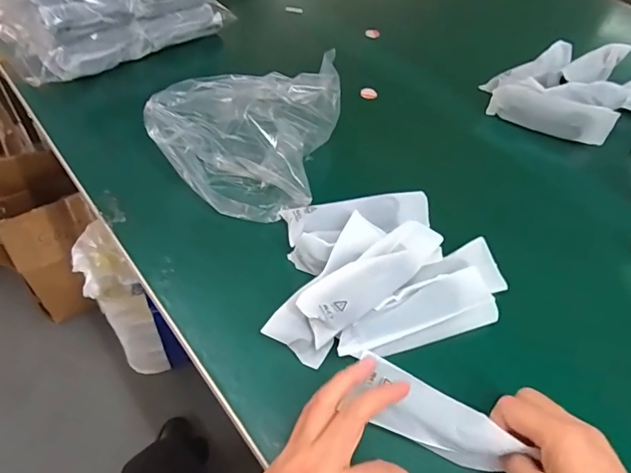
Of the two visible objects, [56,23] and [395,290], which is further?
[56,23]

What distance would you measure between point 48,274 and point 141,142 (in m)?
0.678

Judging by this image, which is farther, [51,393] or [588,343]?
[51,393]

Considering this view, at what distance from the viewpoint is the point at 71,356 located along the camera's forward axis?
1270 mm

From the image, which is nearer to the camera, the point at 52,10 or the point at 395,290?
the point at 395,290

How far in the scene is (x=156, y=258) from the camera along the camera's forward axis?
482 mm

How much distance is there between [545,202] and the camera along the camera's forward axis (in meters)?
0.694

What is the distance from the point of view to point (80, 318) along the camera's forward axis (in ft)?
4.086

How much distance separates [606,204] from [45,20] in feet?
2.510

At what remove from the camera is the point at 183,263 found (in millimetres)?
487

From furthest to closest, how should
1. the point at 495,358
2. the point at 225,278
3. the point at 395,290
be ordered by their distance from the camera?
the point at 495,358 → the point at 225,278 → the point at 395,290

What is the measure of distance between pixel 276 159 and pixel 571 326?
17.94 inches

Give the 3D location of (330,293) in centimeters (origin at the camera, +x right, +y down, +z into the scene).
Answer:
(1.3, 5.0, 41.0)

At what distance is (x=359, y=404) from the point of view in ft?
1.075

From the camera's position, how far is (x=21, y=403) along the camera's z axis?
1184 millimetres

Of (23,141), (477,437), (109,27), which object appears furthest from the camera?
(23,141)

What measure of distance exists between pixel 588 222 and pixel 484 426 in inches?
16.55

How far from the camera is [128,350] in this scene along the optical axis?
1.081m

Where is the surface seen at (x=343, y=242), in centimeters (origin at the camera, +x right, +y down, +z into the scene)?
(2.6, 0.6, 45.9)

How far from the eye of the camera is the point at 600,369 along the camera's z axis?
61.0 cm

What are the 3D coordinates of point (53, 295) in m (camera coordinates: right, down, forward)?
(-0.658, 0.149, 1.126)

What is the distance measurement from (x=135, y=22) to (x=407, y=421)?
0.614 meters

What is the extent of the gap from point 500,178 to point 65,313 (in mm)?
1105
